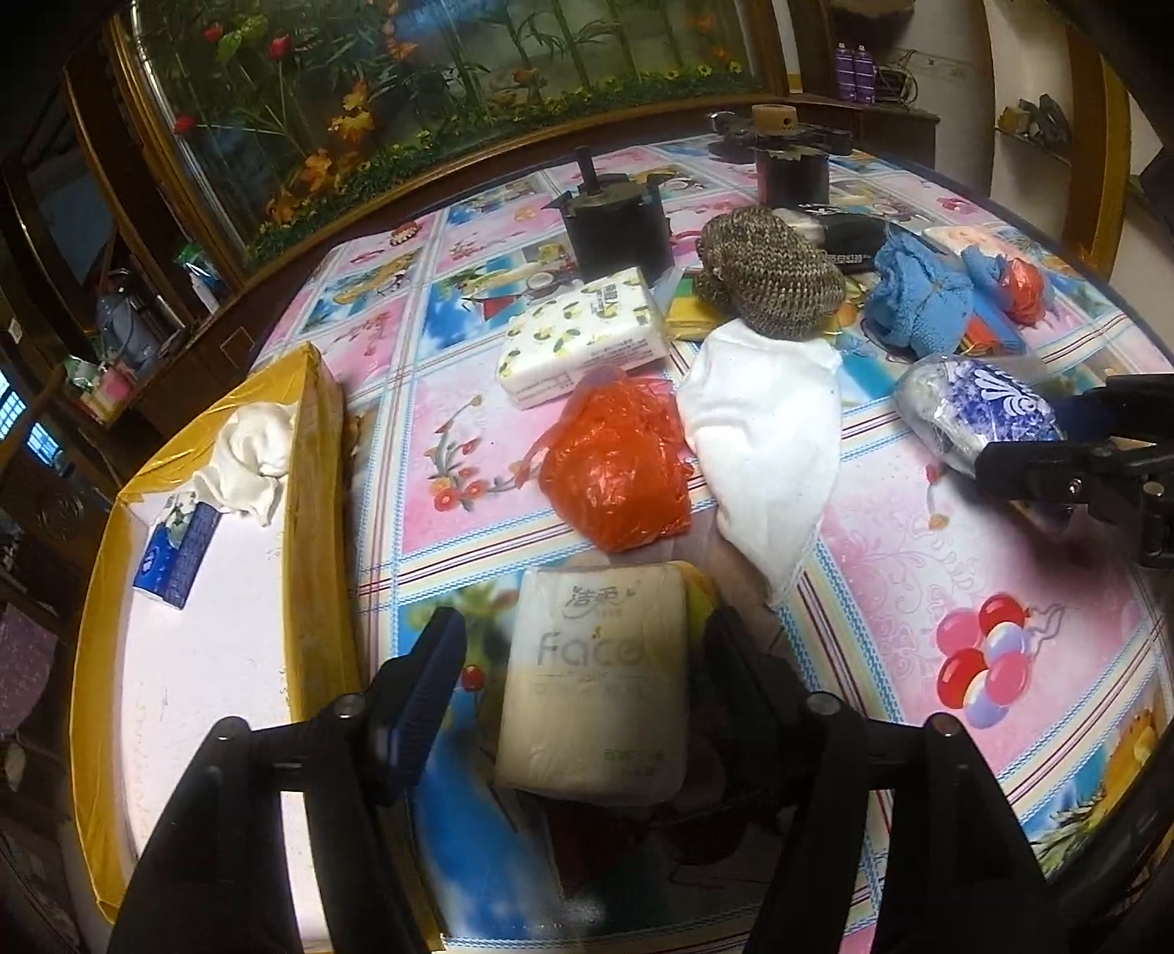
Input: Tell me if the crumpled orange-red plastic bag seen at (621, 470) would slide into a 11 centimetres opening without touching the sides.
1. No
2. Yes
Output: 2
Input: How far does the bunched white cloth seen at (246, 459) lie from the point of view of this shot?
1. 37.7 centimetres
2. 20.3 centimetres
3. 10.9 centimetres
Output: 2
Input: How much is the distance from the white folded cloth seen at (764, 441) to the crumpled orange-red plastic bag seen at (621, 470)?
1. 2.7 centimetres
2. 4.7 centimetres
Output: 2
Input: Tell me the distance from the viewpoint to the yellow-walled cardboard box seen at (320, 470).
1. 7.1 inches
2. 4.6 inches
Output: 1
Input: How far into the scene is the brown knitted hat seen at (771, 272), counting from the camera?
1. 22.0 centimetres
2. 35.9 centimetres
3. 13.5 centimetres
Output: 3
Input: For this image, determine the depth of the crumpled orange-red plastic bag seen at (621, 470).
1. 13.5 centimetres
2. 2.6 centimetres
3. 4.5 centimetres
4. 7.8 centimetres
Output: 1
